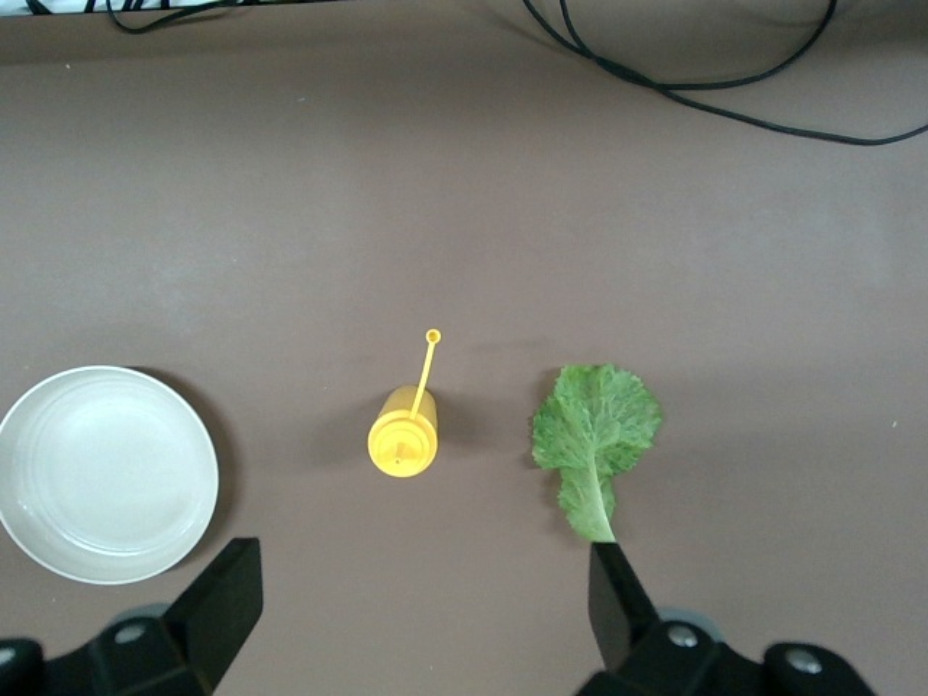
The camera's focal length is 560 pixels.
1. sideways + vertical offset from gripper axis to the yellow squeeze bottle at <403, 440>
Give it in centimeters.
3.0 cm left, then 2.4 cm down.
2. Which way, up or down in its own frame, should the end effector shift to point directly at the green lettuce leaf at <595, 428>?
Down.
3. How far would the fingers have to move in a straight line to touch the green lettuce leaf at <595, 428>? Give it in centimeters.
37.2 cm.
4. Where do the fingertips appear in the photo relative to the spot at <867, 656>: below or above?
Above.
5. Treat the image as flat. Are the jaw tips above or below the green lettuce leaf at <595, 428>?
Below.
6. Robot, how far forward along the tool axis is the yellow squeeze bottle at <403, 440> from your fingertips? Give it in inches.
8.3 in.
